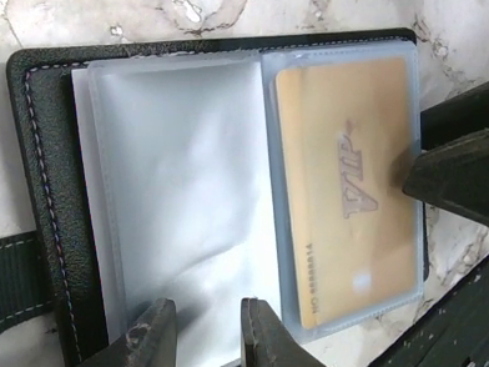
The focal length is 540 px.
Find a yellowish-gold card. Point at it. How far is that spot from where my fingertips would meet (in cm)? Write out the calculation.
Where the fingertips would meet: at (210, 310), depth ≈ 14.9 cm
Yellowish-gold card: at (339, 99), depth ≈ 17.6 cm
Forward = object depth − fingertip depth = 17.6 − 14.9 = 2.7 cm
Right of the fingertips ≈ 4.1 cm
Down from the fingertips ≈ -6.5 cm
Straight-line distance = √(forward² + right² + down²) = √(2.7² + 4.1² + (-6.5)²) = 8.1 cm
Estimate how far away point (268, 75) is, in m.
0.16
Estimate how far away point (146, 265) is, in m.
0.14
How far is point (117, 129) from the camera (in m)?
0.13
